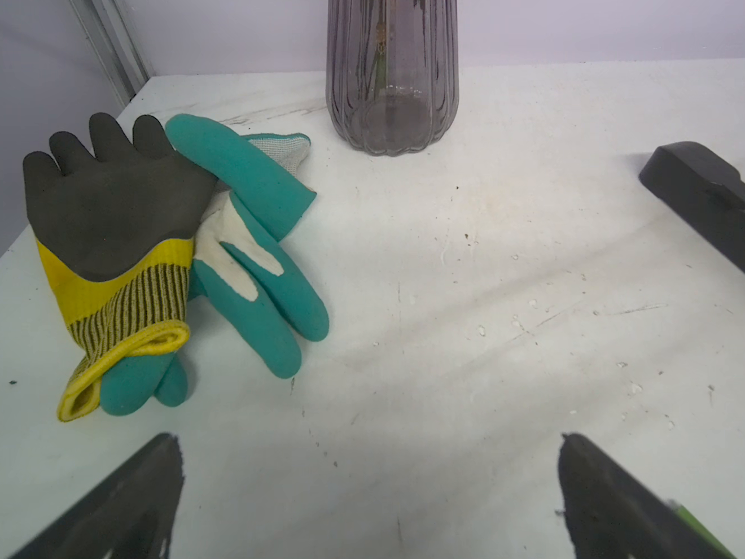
which direction should the robot hand go, and how much, to face the black-and-yellow work glove @ <110, 210> straight on
Round it. Tell me briefly.
Approximately 0.15 m to the left and 0.01 m up.
distance from fingertips to the teal glove @ <249, 188>? Round it. Answer in a sentence.
It measures 0.16 m.
do i go right to grab the purple ribbed vase @ <391, 54>?
yes
How far ahead of the fingertips is the purple ribbed vase @ <391, 54>, measured along the gripper's pointing direction? Round it. Tell me briefly.
Around 0.20 m to go.
With 0.1 m more along my pointing direction, would I still be short of the black-and-yellow work glove @ <110, 210>?
yes
in the cam frame, jaws up or down toward the purple ribbed vase @ <391, 54>
Answer in a sentence.
Camera frame says up.
